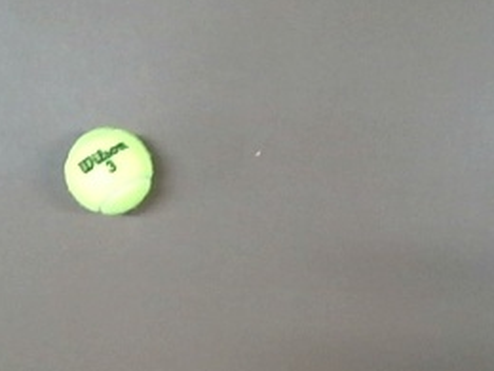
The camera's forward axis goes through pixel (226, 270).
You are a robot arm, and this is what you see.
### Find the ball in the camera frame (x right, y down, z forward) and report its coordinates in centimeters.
(-9.0, -7.9, 56.8)

